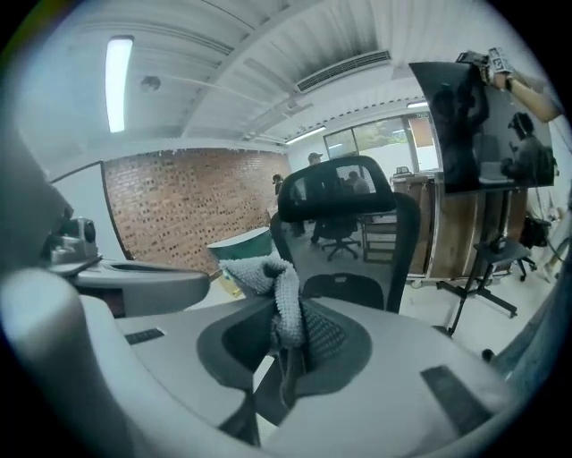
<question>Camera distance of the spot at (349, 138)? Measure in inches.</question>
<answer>The depth is 133.7 in.</answer>
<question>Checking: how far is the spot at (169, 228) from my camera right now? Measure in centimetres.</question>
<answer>The depth is 172.5 cm.</answer>
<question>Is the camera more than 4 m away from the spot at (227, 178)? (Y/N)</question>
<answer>N</answer>
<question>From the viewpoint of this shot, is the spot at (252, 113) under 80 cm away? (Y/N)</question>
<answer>N</answer>
